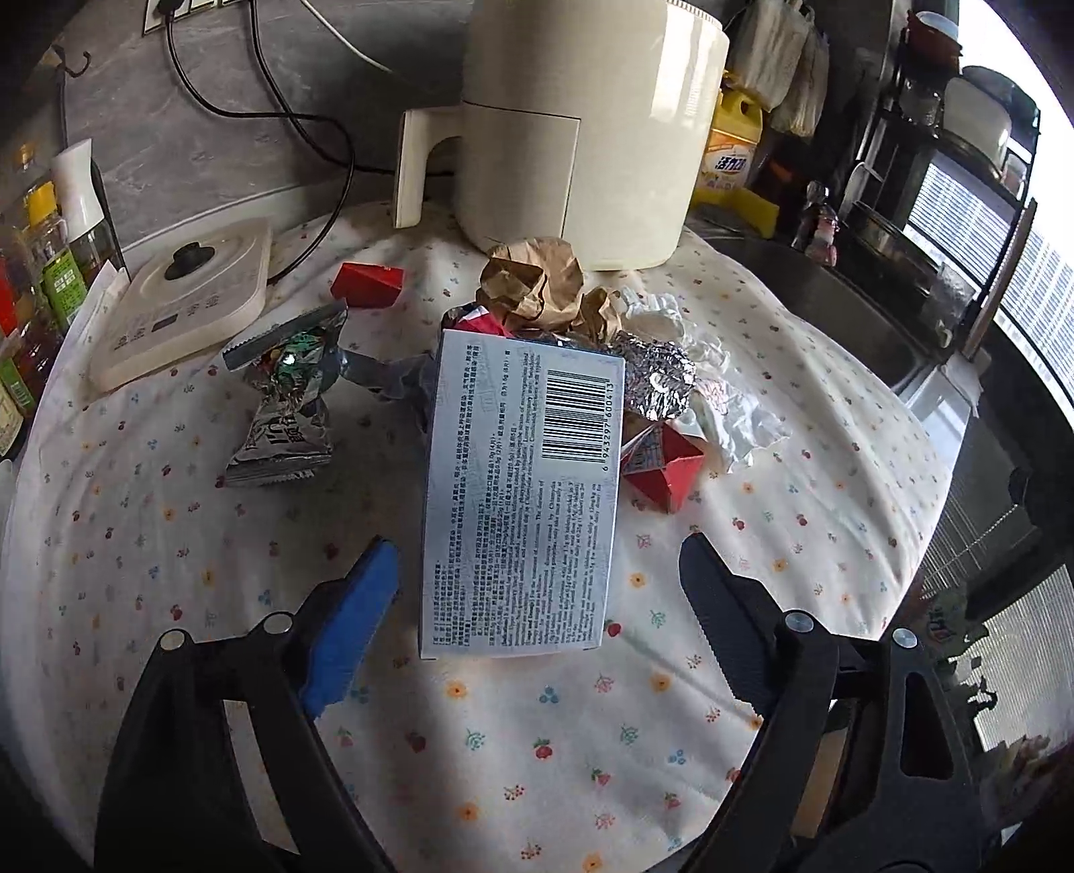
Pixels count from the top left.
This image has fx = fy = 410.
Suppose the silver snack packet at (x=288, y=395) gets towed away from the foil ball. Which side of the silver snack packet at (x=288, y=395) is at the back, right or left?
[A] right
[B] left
[A]
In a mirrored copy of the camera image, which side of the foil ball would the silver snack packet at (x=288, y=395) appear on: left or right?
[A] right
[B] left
[A]
